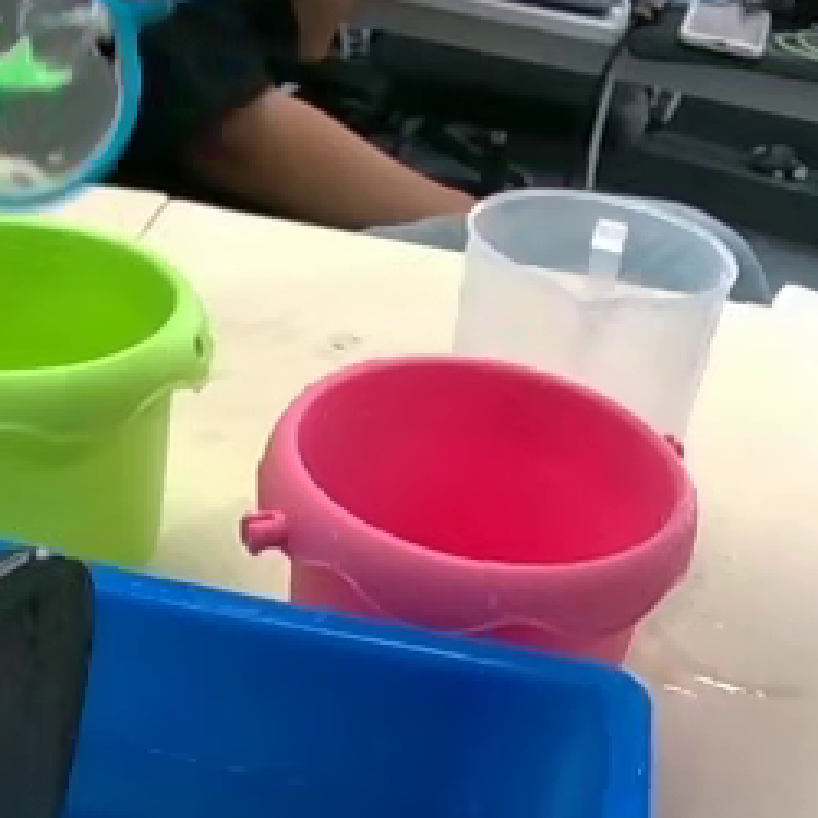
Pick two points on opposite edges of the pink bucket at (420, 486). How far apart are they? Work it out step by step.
Actual span ≈ 10.3 cm
Endpoints: (265, 458), (693, 537)
Span in pixels = √((693 − 265)² + (537 − 458)²) = 435 px
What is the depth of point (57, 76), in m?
0.341
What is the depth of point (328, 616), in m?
0.279
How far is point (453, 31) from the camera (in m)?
1.110
